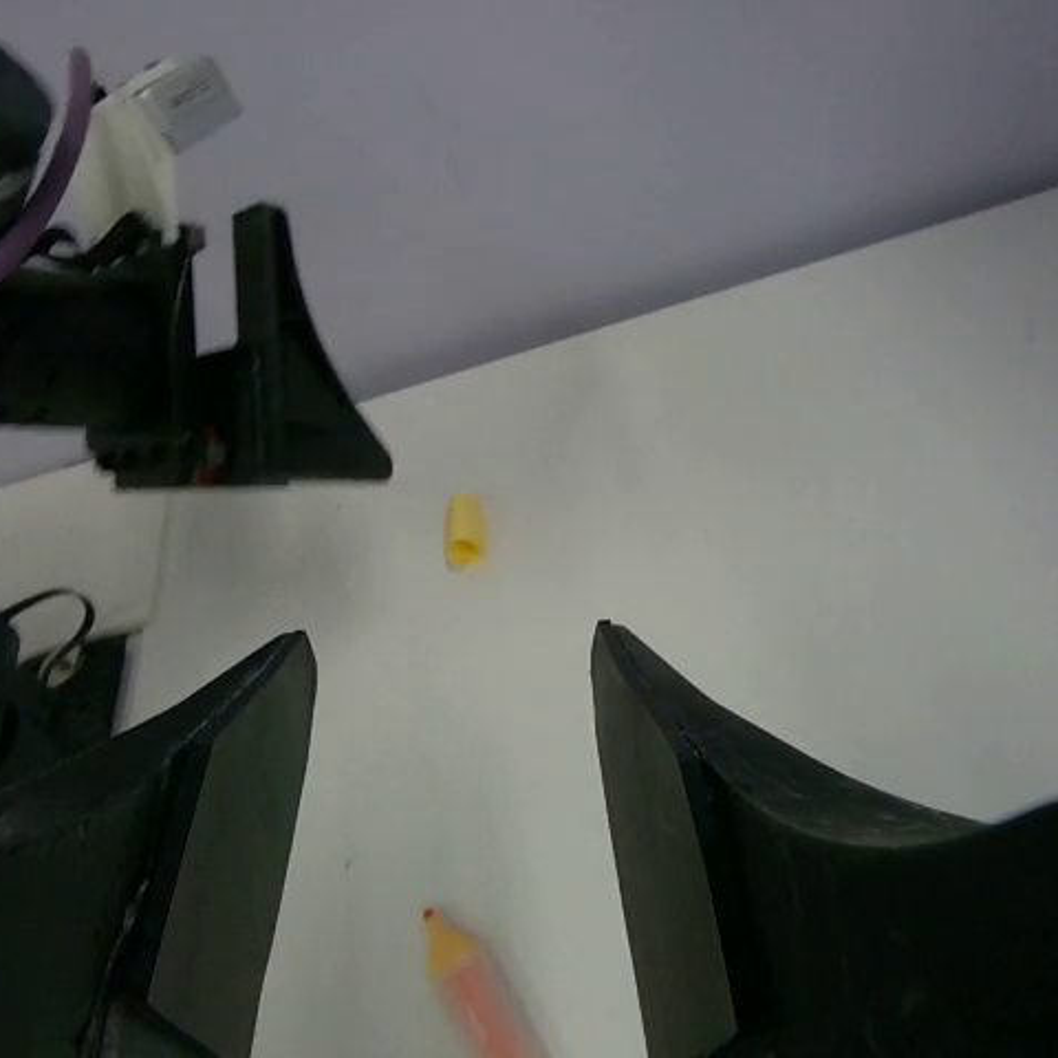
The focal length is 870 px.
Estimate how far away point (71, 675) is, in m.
0.520
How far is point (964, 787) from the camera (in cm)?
35.6
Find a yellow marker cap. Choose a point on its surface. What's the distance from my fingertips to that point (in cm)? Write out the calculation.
Where the fingertips would meet: pixel (452, 648), depth ≈ 14.9 cm
Yellow marker cap: pixel (466, 523), depth ≈ 50.4 cm
Ahead = object depth - fingertip depth = 50.4 - 14.9 = 35.5 cm
Right of the fingertips ≈ -0.4 cm
Down from the fingertips ≈ -2.6 cm
Straight-line distance = √(ahead² + right² + down²) = √(35.5² + (-0.4)² + (-2.6)²) = 35.6 cm
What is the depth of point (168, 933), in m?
0.081
